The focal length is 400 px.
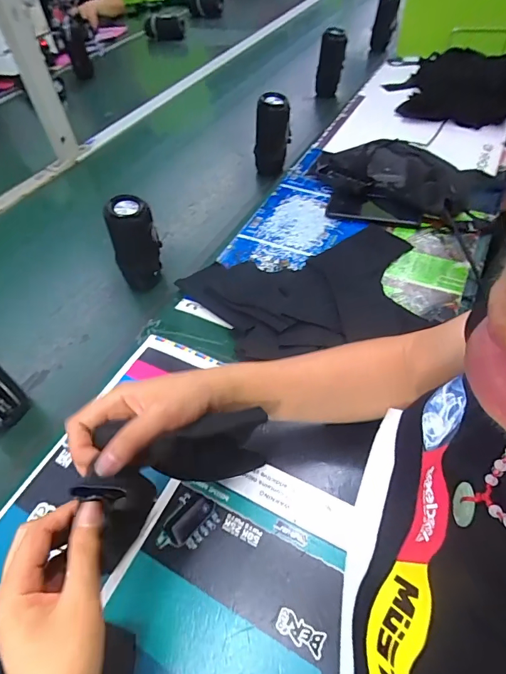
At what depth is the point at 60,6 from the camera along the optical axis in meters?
1.453

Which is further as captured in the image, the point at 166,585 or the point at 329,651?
the point at 166,585

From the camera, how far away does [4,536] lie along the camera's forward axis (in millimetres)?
410

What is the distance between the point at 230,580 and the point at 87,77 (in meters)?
1.483

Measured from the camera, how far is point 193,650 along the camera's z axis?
0.353m

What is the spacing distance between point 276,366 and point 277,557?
18.2 cm

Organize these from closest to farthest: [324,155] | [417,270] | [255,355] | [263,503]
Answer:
[263,503]
[255,355]
[417,270]
[324,155]

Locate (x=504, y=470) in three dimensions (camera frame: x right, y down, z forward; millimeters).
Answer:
(119, 63, 199)

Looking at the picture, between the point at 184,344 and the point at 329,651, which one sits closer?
the point at 329,651

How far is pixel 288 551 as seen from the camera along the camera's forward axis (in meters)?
0.393

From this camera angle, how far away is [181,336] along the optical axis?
564 mm

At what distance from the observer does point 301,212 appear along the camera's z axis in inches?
28.63

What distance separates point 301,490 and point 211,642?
0.154 metres

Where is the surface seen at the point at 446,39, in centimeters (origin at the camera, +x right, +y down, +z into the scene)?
(48.6, -75.1, 101.3)

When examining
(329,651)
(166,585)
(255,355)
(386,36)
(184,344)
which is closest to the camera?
(329,651)

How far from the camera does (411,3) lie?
0.916m

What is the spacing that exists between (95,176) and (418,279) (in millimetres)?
714

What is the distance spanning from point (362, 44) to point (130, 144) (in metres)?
0.887

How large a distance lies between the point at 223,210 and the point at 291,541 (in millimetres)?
598

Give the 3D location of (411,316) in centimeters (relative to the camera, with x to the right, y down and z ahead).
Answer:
(20.9, -2.9, 54.6)

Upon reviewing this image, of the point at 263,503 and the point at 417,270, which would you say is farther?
the point at 417,270

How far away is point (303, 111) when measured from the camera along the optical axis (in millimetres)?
1002

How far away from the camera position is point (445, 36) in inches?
39.50
